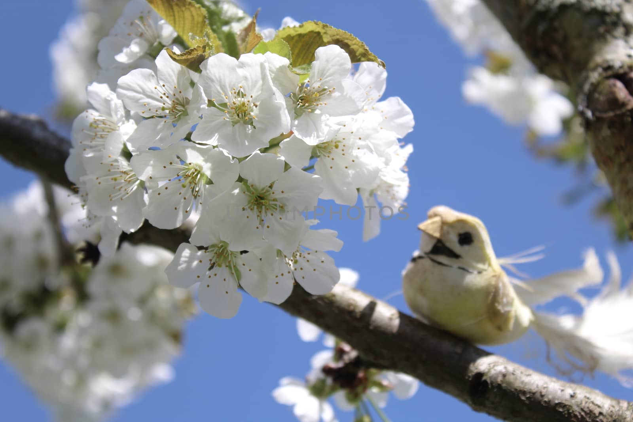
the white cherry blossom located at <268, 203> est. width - 0.035 metres
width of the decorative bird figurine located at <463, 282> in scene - 0.031 metres
